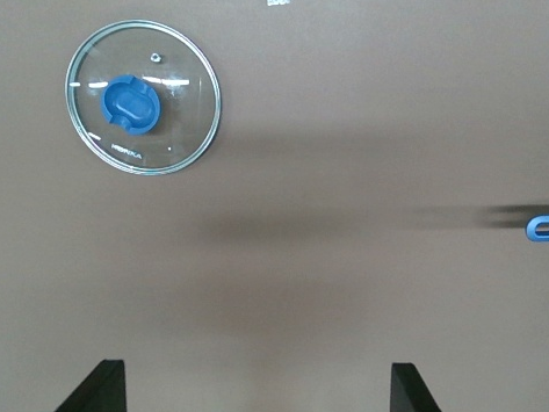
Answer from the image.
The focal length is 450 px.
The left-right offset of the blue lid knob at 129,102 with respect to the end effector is 15.9 centimetres left.
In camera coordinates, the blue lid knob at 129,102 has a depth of 47.2 centimetres.
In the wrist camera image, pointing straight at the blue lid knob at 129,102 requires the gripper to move up.
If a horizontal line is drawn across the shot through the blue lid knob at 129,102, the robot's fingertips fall below it.
